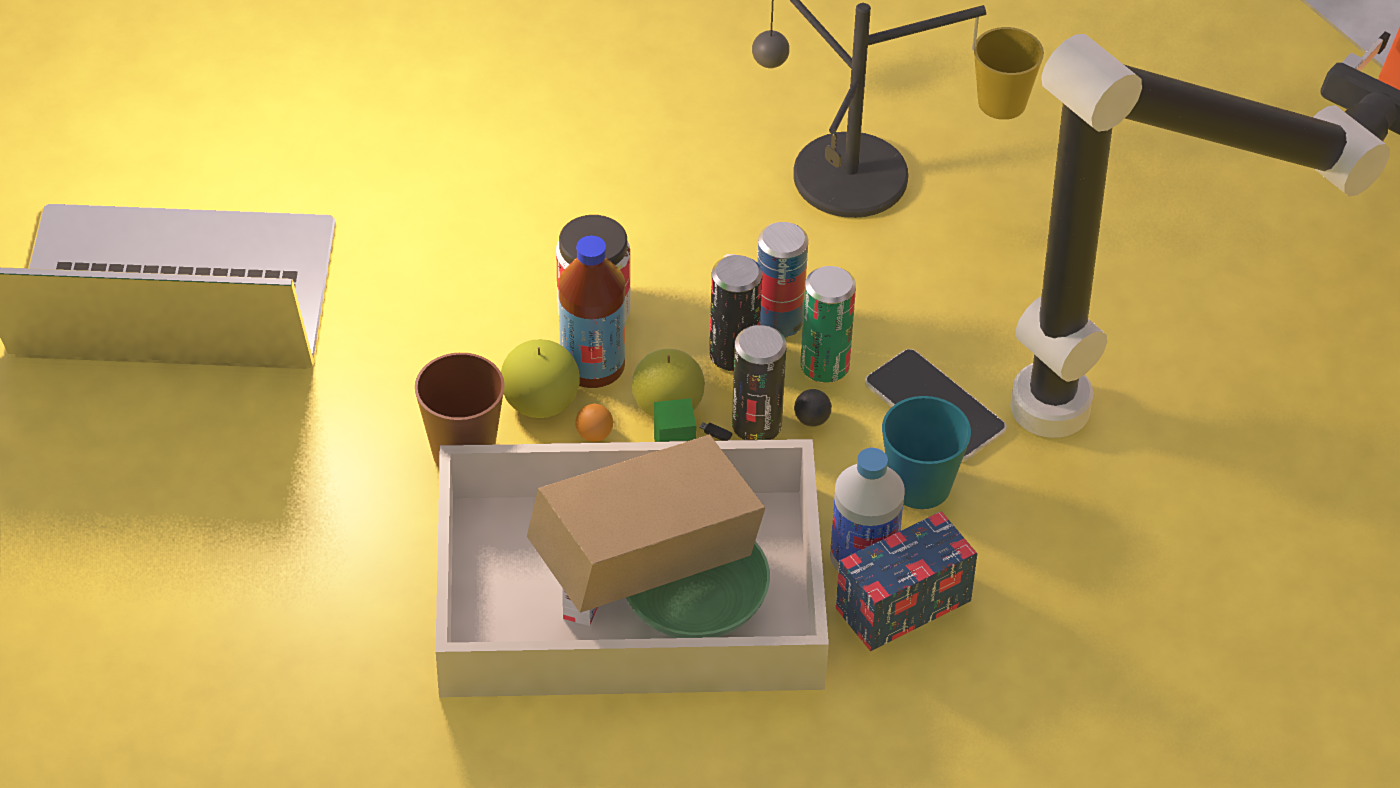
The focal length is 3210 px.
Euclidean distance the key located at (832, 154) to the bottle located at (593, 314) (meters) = 0.33
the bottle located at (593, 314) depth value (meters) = 3.33
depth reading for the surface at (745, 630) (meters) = 3.21
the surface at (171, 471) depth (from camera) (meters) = 3.33
